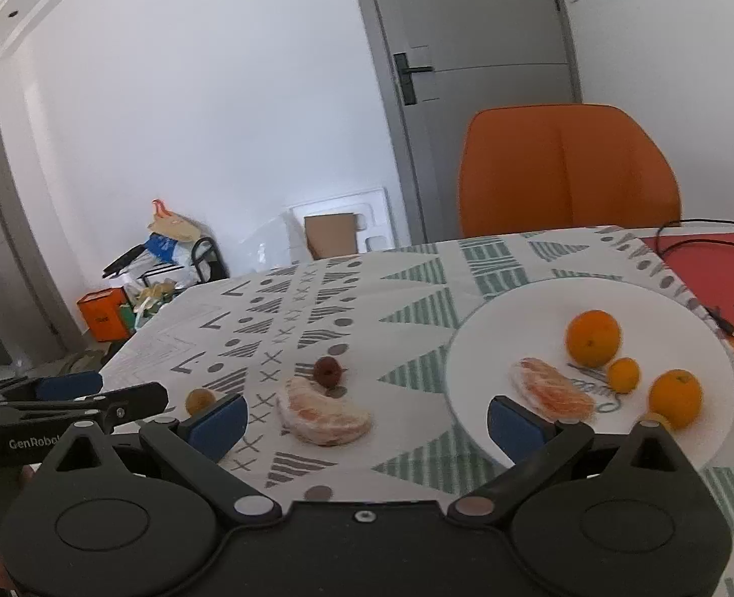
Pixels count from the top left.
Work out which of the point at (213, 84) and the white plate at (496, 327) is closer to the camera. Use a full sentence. Between the point at (213, 84) and the white plate at (496, 327), the one closer to the camera is the white plate at (496, 327).
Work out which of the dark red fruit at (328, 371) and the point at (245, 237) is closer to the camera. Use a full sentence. Between the dark red fruit at (328, 371) and the point at (245, 237), the one closer to the camera is the dark red fruit at (328, 371).
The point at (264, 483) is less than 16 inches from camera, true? Yes.
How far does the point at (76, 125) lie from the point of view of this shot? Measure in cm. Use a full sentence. Relative to the camera, the point at (76, 125) sits at a depth of 158.1 centimeters.
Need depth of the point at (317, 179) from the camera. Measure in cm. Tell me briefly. The point at (317, 179) is at a depth of 166.7 centimeters.
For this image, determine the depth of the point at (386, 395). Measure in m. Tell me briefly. The point at (386, 395) sits 0.274 meters from the camera.
